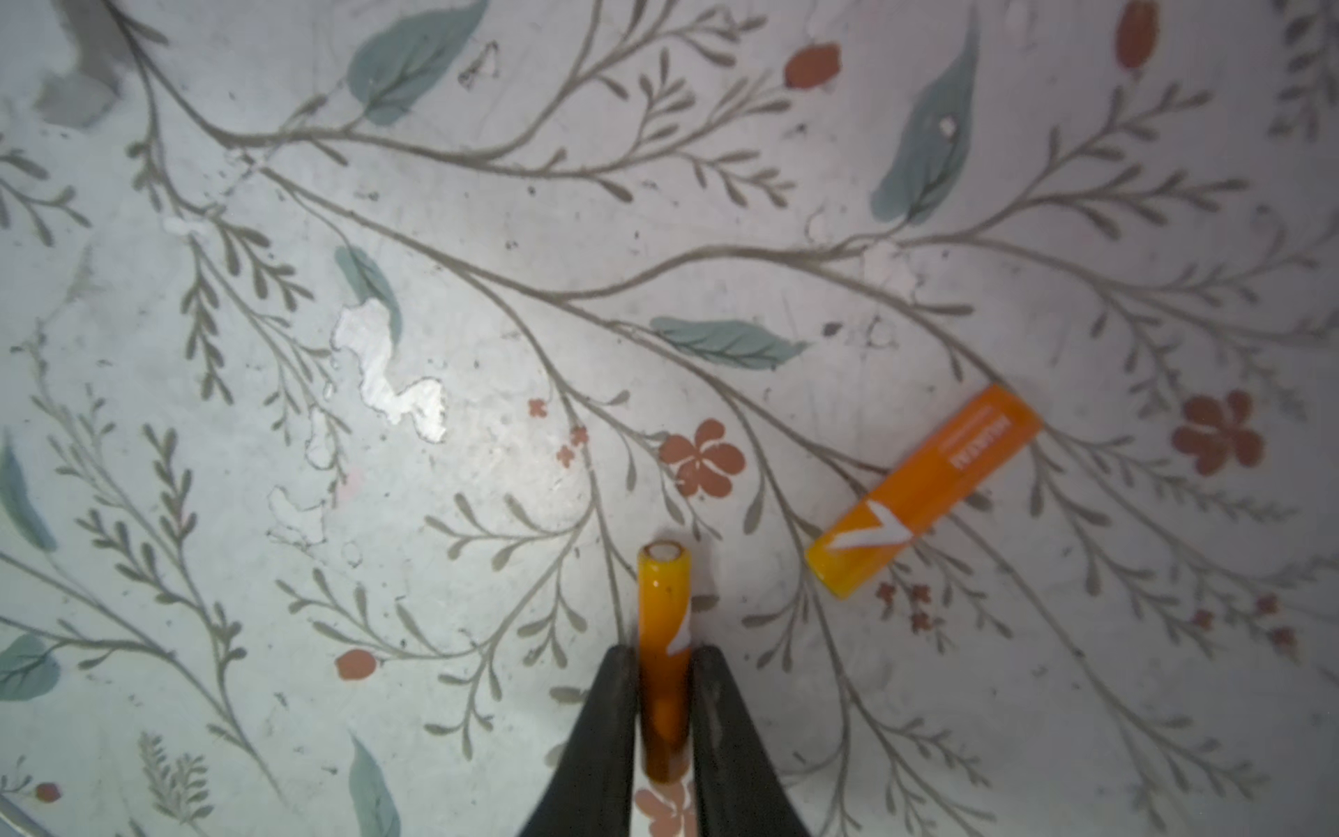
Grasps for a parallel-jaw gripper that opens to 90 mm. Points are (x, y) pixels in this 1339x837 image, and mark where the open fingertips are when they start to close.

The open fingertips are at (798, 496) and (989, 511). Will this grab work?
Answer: No

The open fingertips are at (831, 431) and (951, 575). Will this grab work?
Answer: Yes

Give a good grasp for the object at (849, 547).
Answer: [[844, 420], [969, 556]]

